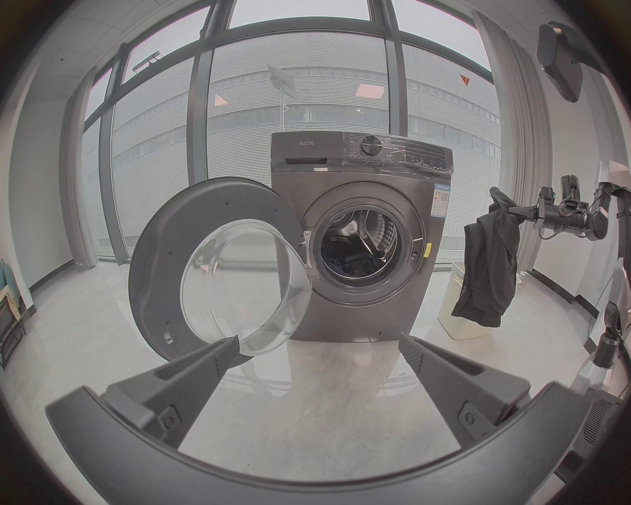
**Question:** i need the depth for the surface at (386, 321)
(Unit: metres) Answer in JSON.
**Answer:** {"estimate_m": 0.671}

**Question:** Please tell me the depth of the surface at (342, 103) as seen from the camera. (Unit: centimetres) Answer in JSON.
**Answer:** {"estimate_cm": 94.8}

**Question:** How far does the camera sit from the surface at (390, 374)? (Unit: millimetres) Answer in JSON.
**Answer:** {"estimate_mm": 567}

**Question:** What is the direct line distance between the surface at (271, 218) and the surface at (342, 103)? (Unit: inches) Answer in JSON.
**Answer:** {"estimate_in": 45.1}

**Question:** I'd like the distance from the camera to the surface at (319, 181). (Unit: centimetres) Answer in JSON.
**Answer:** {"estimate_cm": 48.2}

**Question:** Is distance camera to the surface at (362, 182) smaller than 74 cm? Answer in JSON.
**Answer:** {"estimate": true}

